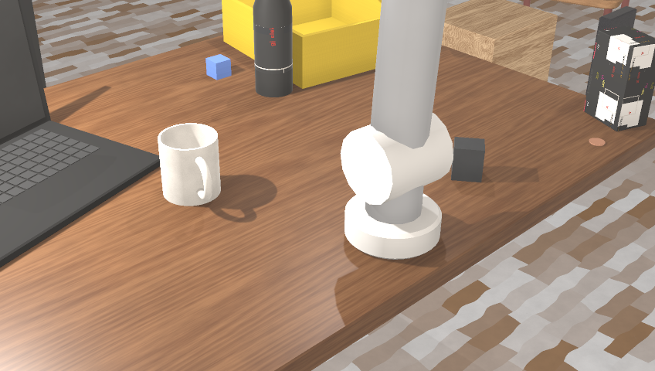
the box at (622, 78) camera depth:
122 centimetres
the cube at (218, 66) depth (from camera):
139 centimetres
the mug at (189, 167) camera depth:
103 centimetres
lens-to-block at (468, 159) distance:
111 centimetres
